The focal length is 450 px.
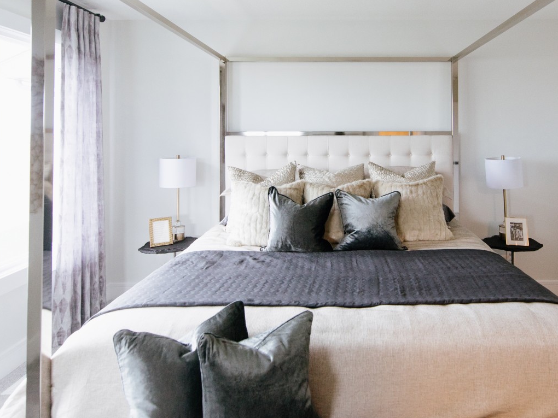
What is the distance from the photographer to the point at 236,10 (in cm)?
337

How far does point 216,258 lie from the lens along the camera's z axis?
238 centimetres

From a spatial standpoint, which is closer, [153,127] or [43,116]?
[43,116]

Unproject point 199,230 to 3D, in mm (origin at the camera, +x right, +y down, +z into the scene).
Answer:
(-637, 177, 3823)

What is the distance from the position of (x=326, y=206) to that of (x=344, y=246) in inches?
9.9

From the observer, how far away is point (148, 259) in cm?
391

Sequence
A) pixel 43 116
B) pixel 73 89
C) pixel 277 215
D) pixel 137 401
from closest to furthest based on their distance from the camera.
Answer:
1. pixel 137 401
2. pixel 43 116
3. pixel 277 215
4. pixel 73 89

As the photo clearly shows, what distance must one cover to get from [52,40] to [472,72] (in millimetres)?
3062

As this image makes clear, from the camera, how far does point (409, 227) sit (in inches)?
104

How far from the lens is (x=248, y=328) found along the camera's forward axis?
158 cm

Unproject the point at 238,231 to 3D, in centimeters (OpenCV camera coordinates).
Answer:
(-23, 13, 274)

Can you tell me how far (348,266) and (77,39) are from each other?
2.55 metres

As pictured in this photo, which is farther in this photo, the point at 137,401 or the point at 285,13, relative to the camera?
the point at 285,13

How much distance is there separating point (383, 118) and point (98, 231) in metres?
2.38

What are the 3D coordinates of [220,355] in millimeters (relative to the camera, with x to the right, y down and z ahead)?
(-148, 385, 1222)

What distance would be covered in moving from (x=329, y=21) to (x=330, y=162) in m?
1.15

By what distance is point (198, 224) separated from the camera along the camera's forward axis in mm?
3829

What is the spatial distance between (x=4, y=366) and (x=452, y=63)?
12.1 ft

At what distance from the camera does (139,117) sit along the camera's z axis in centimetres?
382

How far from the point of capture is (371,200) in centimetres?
256

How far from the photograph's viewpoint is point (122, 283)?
12.9 feet

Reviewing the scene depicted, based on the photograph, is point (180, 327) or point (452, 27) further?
point (452, 27)

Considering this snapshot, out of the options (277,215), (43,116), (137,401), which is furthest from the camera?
(277,215)
